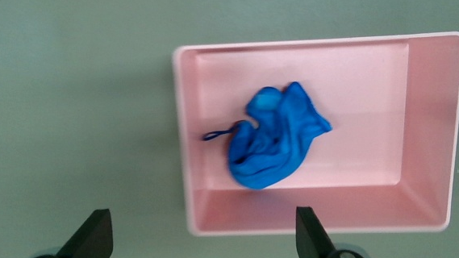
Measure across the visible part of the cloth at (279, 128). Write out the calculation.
True size ≈ 15.3 cm
Opposite edges: (229, 169), (312, 102)
Size in the image = √((312 - 229)² + (169 - 102)²) = 107 px
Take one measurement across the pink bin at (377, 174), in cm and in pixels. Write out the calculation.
True size ≈ 32.1 cm
Opposite edges: (182, 145), (456, 130)
Size in the image = √((456 - 182)² + (145 - 130)²) = 274 px
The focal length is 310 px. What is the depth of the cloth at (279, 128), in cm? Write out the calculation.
Distance from the camera = focal length · true size / size in the image = 310 · 15.3 / 107 = 44.3 cm
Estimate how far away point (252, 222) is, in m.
0.414
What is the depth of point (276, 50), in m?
0.438
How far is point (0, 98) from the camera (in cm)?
47.7
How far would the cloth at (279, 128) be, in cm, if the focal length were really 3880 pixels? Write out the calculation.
Distance from the camera = focal length · true size / size in the image = 3880 · 15.3 / 107 = 554.8 cm
